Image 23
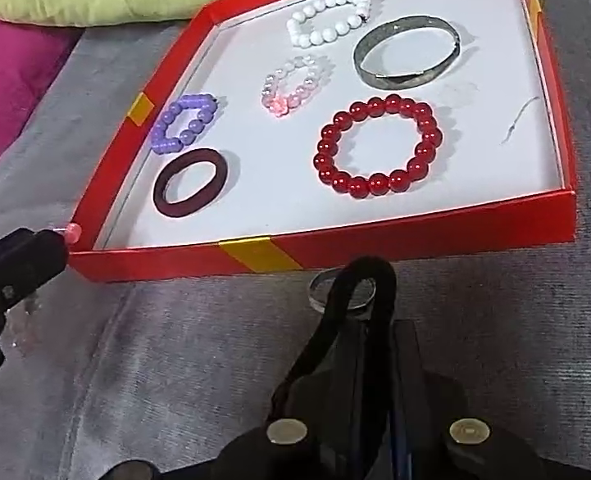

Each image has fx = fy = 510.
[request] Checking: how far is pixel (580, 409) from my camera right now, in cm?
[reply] 13.2 centimeters
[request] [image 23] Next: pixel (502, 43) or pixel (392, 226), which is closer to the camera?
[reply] pixel (392, 226)
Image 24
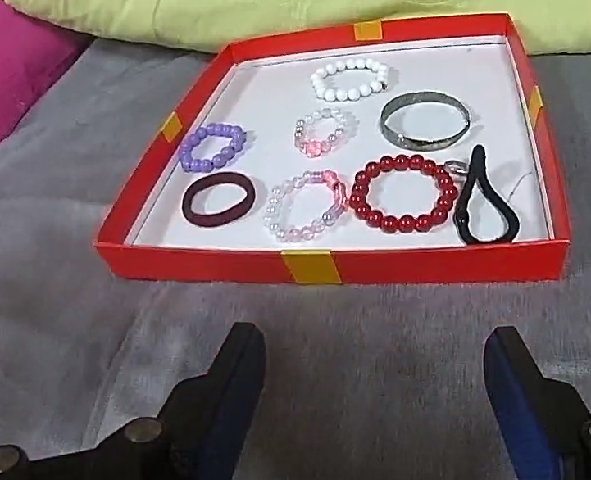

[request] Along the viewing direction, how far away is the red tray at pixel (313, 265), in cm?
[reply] 25.1 centimeters
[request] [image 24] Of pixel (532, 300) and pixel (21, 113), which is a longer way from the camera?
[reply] pixel (21, 113)
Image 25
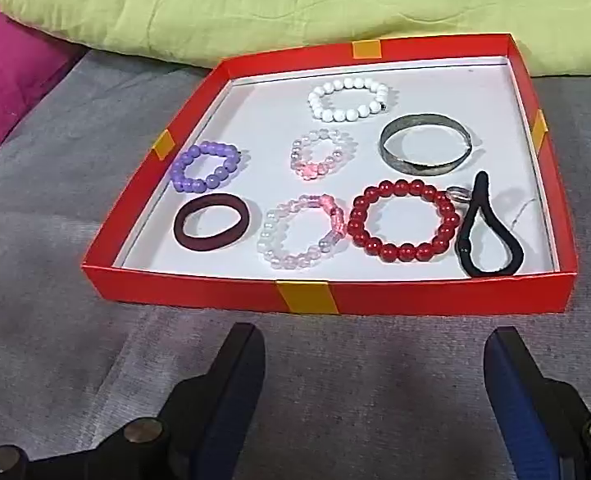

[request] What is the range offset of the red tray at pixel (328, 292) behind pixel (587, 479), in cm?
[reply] 17.0 centimeters
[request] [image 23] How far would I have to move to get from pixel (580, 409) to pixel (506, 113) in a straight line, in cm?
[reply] 14.0 centimeters
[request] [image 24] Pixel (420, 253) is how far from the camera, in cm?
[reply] 23.0 centimeters
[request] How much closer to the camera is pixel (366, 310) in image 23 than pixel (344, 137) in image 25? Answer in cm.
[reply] 21.2 centimeters
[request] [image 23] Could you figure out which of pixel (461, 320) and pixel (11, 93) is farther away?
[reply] pixel (11, 93)
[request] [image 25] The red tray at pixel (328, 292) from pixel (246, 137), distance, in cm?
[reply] 19.1 centimeters
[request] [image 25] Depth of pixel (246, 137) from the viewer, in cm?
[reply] 38.6 centimeters
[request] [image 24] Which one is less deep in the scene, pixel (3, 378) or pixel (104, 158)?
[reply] pixel (3, 378)
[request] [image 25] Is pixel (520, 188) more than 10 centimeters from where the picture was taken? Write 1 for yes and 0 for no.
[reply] 1
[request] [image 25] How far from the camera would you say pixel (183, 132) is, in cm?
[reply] 39.1 centimeters
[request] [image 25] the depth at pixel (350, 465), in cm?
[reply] 19.2 centimeters
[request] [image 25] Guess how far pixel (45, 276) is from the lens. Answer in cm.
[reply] 32.3 centimeters
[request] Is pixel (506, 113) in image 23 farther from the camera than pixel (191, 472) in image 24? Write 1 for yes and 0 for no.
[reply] 1
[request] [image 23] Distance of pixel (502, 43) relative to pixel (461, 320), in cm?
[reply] 16.3 centimeters
